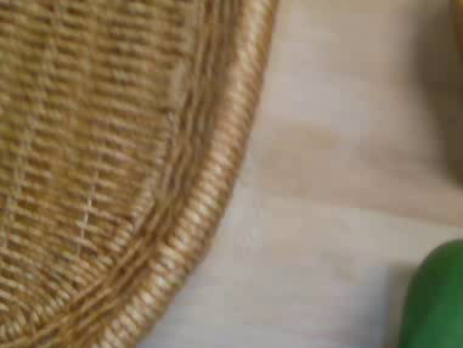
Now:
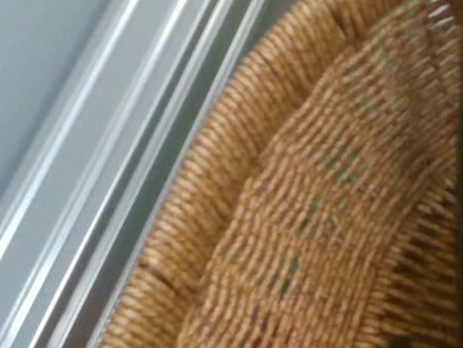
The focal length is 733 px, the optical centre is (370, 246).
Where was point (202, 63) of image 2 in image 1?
out of view
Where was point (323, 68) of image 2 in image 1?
out of view
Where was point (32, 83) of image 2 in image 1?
out of view
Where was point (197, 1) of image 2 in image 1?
out of view
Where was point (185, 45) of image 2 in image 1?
out of view
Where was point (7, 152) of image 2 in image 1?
out of view
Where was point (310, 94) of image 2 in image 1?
out of view
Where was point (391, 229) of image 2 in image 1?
out of view
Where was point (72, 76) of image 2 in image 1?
out of view
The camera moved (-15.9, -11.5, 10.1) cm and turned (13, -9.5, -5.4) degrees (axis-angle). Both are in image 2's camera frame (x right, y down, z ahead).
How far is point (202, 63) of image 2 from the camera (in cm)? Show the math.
Match in image 1: out of view, so can't triangulate
Depth ≈ 35.0 cm
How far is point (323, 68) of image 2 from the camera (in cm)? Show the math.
Match in image 1: out of view, so can't triangulate
Depth ≈ 23.0 cm
